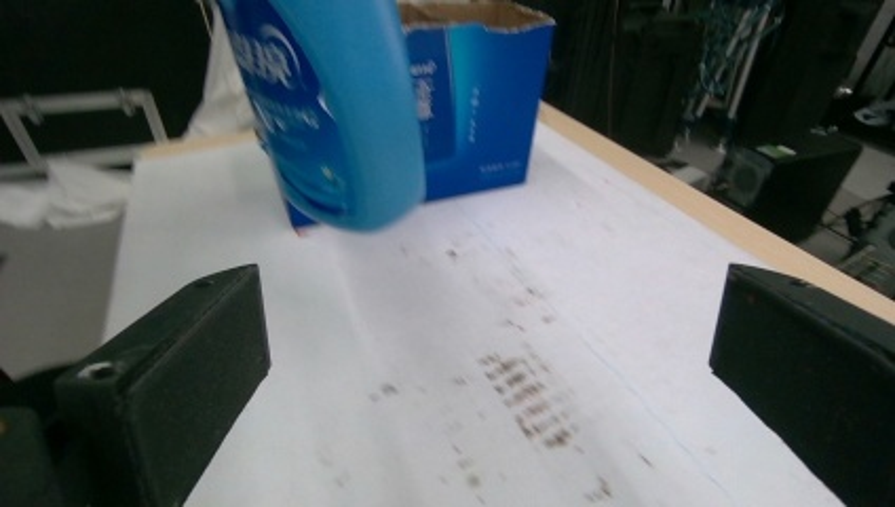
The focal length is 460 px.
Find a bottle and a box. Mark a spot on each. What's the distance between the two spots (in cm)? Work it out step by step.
Bottle: at (317, 47), depth ≈ 14.4 cm
Box: at (475, 43), depth ≈ 37.9 cm
Difference in the image plane ≈ 12.7 cm
Depth difference = 37.9 − 14.4 = 23.5 cm
Distance = √(difference in the image plane² + depth difference²) = √(12.7² + 23.5²) = 26.7 cm
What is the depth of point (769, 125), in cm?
207.7
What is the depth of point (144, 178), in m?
0.48
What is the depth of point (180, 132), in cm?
175.3
